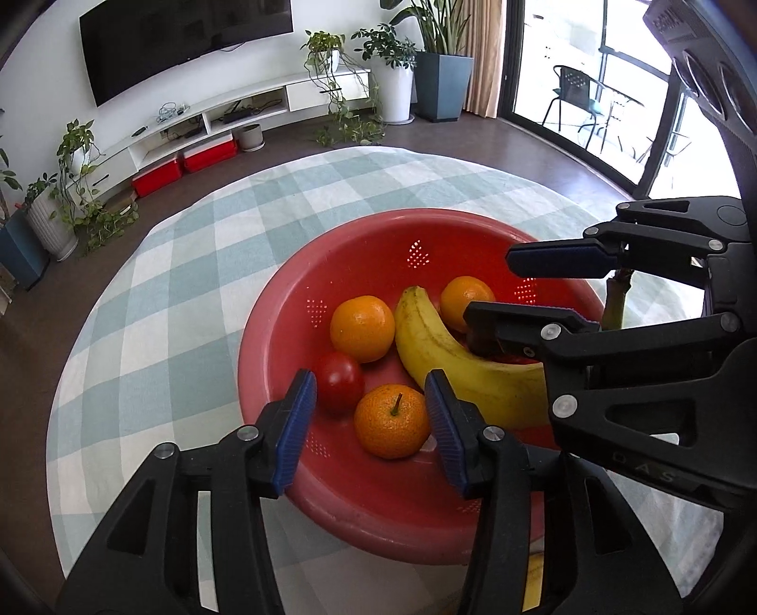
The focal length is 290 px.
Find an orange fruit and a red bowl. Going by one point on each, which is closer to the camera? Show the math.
Orange fruit: at (364, 321), depth ≈ 15.5 cm
Red bowl: at (392, 509), depth ≈ 9.1 cm
Compare the depths: 9.1 < 15.5
Answer: red bowl
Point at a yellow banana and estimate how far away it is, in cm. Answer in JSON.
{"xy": [508, 396], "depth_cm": 11.6}
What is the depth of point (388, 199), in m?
0.29
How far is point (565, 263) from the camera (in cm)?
11.1
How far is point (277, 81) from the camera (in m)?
1.33
